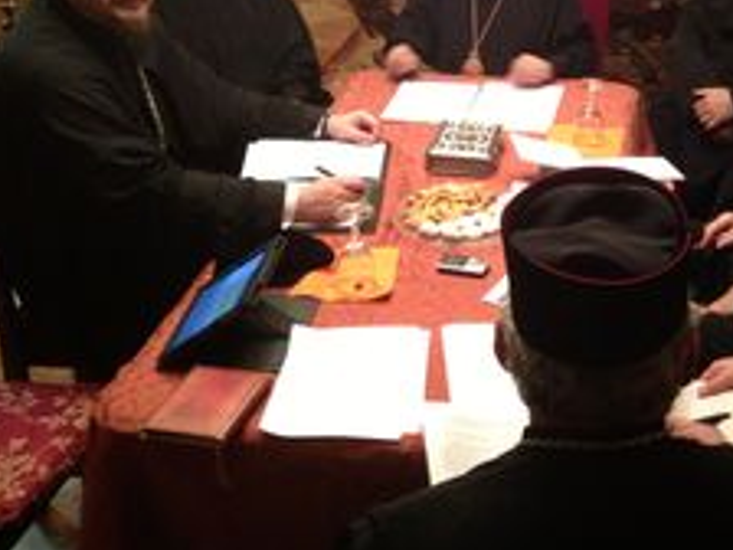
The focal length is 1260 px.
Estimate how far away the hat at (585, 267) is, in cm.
130.0
